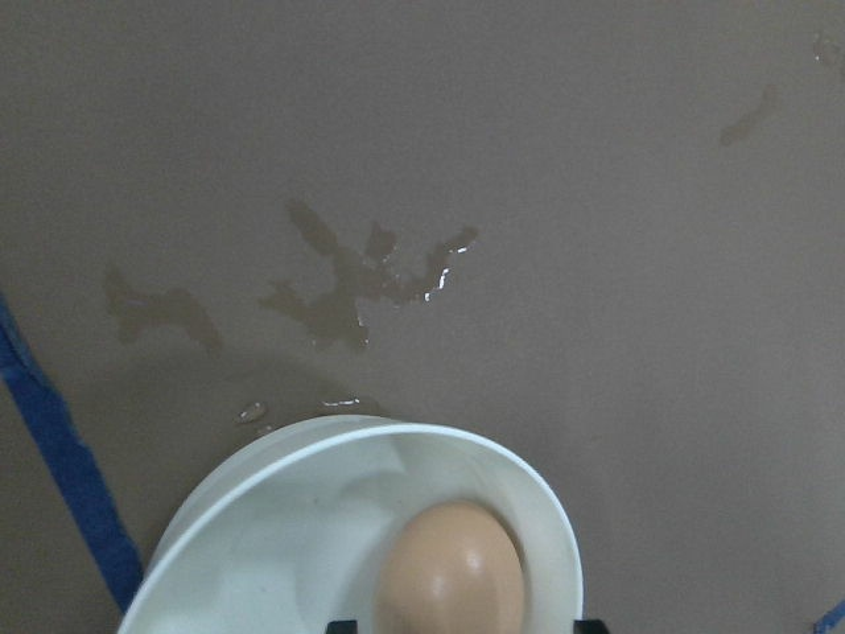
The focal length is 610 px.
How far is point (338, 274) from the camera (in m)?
0.176
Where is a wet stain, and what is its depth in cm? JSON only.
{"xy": [139, 311], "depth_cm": 15.5}
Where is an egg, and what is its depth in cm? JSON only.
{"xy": [450, 580], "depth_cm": 16.9}
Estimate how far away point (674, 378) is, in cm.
24.2
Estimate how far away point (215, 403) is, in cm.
16.7
